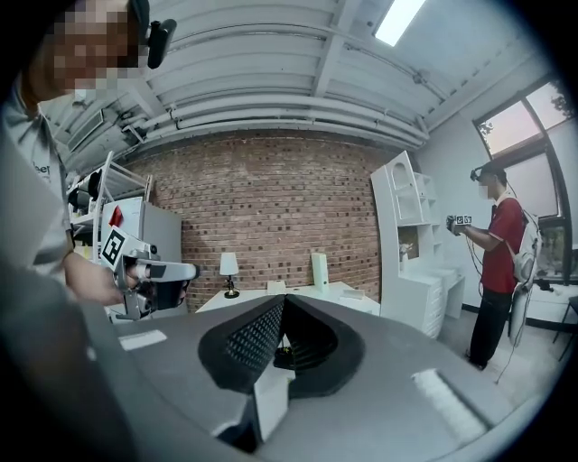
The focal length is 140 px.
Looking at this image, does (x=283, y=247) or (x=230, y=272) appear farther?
(x=283, y=247)

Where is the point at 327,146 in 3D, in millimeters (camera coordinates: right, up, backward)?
(467, 1004, -1481)

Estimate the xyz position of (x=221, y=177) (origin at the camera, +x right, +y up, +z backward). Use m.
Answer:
(-0.713, 0.548, -1.309)

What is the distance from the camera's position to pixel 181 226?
1192 millimetres

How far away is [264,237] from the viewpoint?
130.0 cm

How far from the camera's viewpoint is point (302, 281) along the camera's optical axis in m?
1.300

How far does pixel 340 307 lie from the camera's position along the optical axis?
83 millimetres

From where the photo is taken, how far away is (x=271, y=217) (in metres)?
1.325

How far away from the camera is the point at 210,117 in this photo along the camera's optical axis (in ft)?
3.656

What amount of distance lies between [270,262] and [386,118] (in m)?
2.101

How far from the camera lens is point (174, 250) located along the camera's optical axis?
1057 millimetres

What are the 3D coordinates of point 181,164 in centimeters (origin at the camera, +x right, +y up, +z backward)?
(-127.2, 76.0, -127.2)

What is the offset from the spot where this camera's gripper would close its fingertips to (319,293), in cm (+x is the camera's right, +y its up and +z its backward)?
(26.1, -49.3, -96.4)

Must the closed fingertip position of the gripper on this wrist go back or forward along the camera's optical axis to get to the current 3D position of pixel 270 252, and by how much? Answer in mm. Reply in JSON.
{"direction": "forward", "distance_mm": 1187}

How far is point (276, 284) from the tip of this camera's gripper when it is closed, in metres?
1.195

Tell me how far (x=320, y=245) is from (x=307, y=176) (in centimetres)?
75.1

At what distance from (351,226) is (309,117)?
1.328 meters

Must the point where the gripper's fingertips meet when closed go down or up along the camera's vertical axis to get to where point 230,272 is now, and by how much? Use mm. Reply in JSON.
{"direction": "down", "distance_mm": 294}

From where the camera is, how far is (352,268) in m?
1.368

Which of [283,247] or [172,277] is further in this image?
[283,247]

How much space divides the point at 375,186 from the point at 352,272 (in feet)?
3.324

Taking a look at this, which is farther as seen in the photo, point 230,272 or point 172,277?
point 230,272

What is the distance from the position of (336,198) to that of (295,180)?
1.588ft

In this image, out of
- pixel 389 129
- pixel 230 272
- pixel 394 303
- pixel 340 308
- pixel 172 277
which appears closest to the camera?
pixel 340 308

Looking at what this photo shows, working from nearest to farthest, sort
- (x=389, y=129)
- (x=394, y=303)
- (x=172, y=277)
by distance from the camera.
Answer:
(x=172, y=277) < (x=394, y=303) < (x=389, y=129)

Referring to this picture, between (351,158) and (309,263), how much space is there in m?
1.372

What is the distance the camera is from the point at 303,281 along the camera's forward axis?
1.300m
